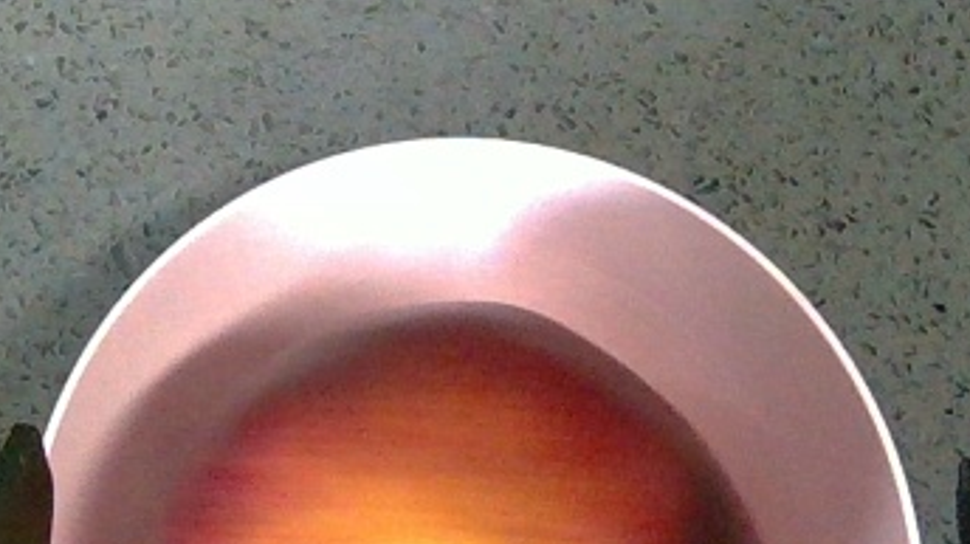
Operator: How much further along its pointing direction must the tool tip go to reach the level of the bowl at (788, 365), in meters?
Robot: 0.051
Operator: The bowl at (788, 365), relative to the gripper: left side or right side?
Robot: right
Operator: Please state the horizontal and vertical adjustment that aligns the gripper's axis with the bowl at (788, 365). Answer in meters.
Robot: right by 0.047, down by 0.025
